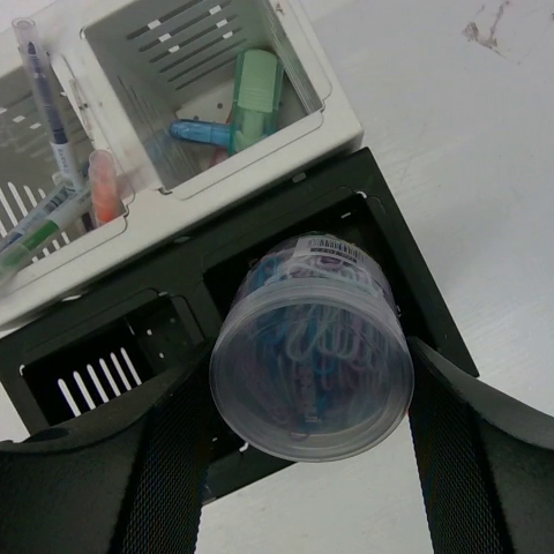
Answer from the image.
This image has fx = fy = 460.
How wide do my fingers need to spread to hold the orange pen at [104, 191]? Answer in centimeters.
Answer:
~1.0cm.
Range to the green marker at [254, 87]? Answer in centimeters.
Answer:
~24.8cm.
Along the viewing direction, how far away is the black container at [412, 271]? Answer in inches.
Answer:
~7.4in.
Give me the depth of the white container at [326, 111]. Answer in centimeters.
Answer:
~18.4cm.
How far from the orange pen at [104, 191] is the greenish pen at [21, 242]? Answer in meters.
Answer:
~0.052m.
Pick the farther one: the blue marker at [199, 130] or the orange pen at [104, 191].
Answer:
The blue marker.
